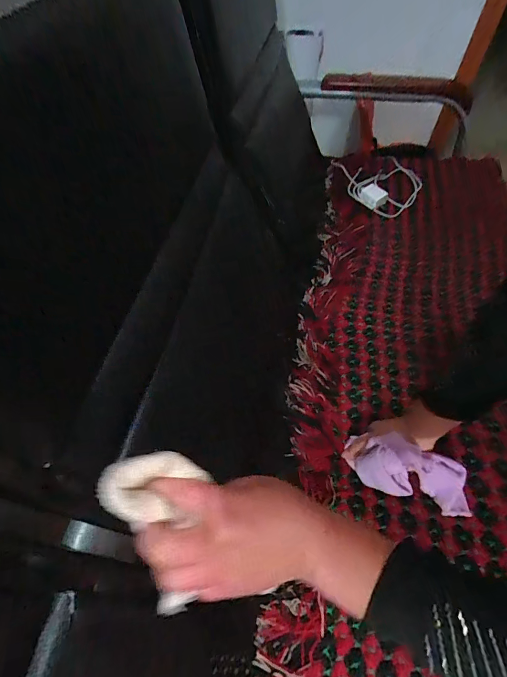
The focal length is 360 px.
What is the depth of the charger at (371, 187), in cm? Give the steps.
Endpoints: (332, 161), (409, 208)
Real size: about 24.5 cm
Size in the image = sqrt((409 - 332)^2 + (208 - 161)^2) = 90 px
Distance = focal length * real size / size in the image = 360 * 24.5 / 90 = 98.0 cm
